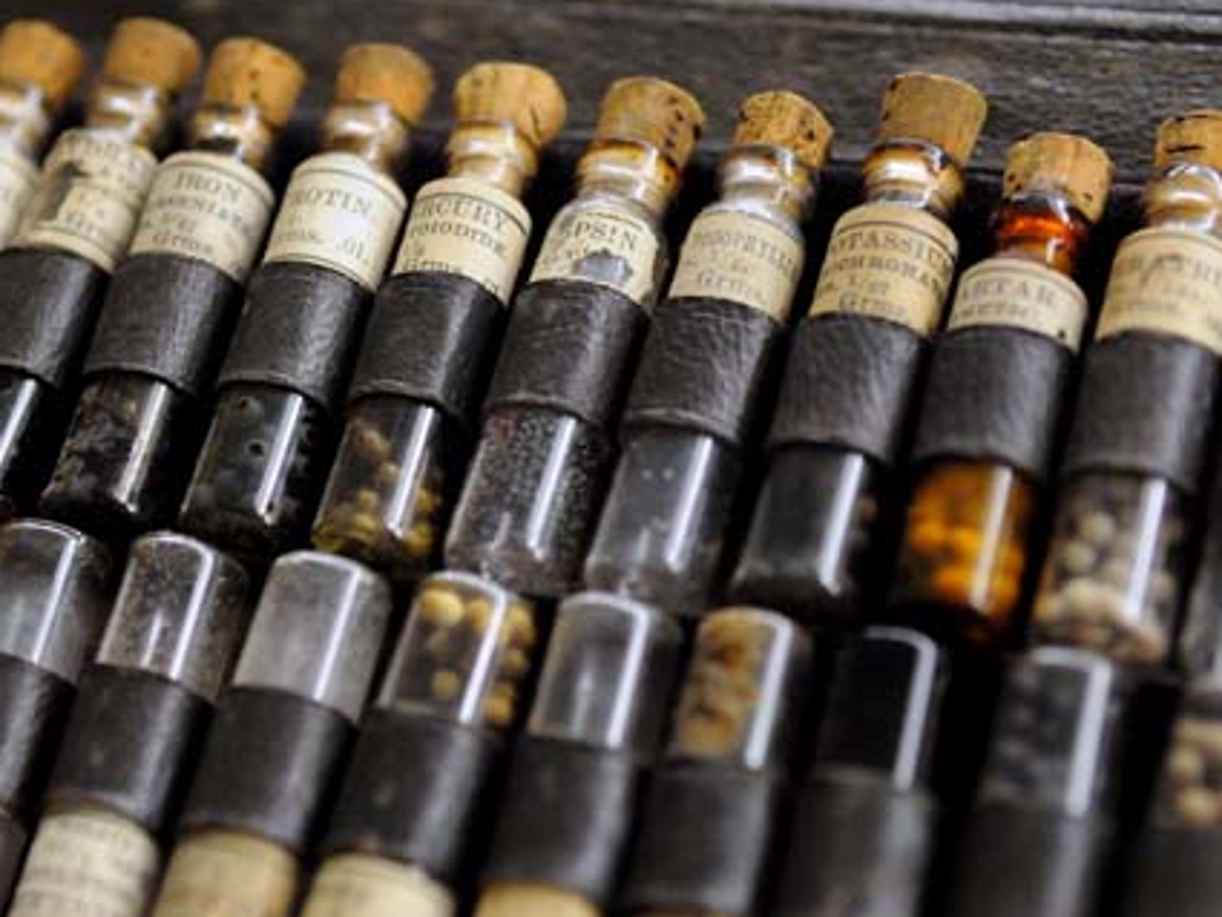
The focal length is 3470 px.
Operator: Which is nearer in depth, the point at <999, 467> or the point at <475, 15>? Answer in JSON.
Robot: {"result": "point at <999, 467>"}
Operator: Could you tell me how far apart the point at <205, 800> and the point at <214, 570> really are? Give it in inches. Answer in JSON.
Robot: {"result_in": 1.0}
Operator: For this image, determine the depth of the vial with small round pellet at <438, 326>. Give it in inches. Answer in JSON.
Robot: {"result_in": 13.9}
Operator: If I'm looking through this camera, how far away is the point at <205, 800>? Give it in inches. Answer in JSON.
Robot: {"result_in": 13.1}
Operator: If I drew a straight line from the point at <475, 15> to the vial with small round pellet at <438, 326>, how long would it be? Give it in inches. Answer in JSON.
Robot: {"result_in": 2.5}
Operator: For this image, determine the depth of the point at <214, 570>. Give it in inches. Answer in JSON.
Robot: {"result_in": 13.7}
